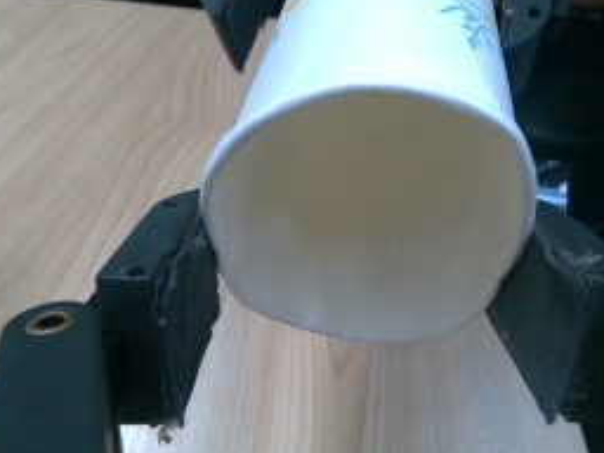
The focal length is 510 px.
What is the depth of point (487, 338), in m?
0.236
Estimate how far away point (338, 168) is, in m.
0.083
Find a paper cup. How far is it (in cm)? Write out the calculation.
Pixel: (369, 194)
Opposite edges: (218, 146), (524, 146)
Apparent size = 524 − 218 = 306 px
Actual size ≈ 4.7 cm
Distance = focal length × actual size ÷ apparent size = 510 × 4.7 ÷ 306 = 7.8 cm
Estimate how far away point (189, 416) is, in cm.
19.7
